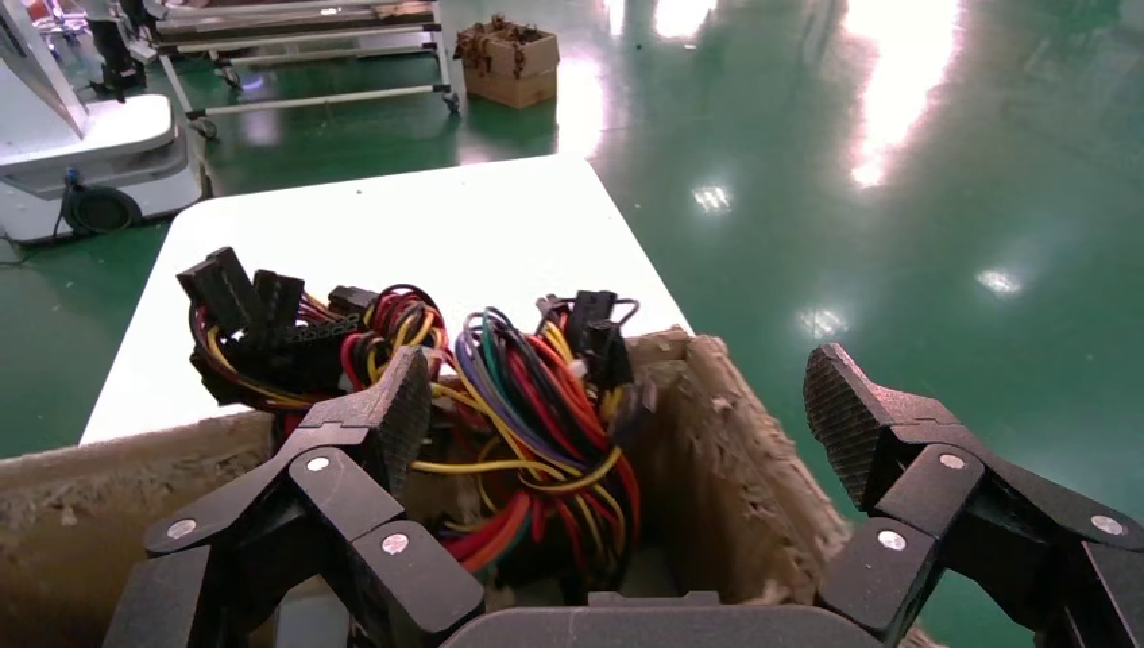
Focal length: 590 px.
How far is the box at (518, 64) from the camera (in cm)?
298.4
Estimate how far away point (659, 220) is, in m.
2.095
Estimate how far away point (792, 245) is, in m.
1.995
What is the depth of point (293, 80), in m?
3.085
